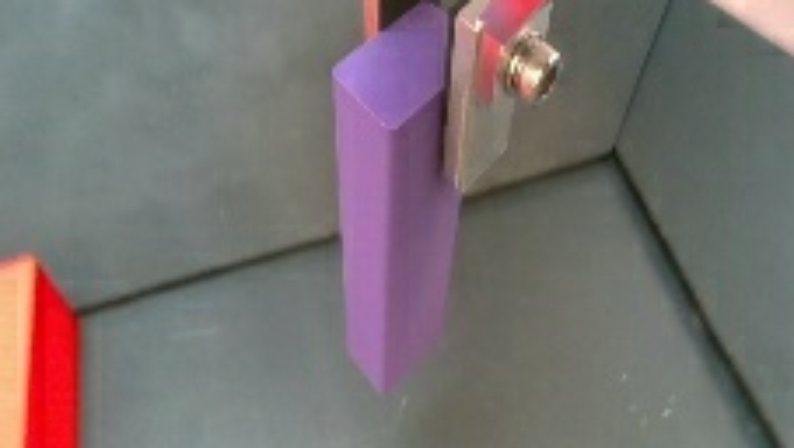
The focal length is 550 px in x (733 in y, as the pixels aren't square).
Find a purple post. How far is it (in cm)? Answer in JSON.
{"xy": [397, 211], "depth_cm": 14.8}
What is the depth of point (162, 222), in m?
0.319
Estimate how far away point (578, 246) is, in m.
0.339
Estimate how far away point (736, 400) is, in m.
0.289
